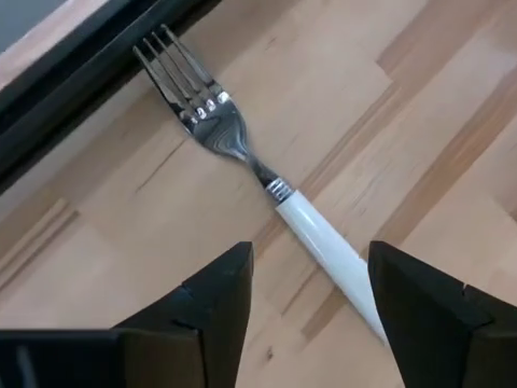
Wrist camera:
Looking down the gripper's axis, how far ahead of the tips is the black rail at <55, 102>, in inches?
About 1.5 in, forward only.
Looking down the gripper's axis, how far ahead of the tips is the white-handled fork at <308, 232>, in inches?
About 1.5 in, forward only.
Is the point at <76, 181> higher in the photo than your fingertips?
Yes.
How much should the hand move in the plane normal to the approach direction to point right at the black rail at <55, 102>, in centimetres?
Move the gripper 9.7 cm to the left and 4.4 cm up.
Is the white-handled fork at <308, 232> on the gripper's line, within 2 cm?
yes
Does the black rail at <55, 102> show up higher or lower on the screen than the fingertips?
In the photo, the black rail at <55, 102> appears higher than the fingertips.
